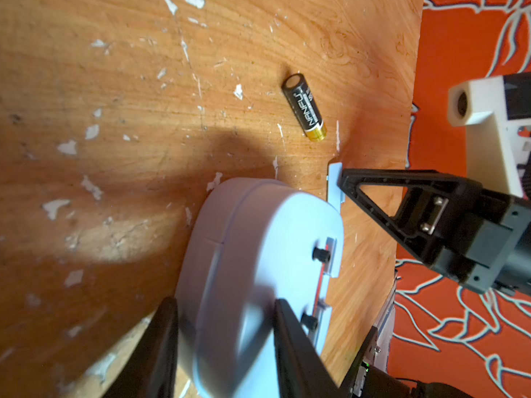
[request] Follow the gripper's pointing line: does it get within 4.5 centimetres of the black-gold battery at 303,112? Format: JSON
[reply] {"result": false}
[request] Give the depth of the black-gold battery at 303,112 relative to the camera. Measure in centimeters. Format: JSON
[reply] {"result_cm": 15.7}
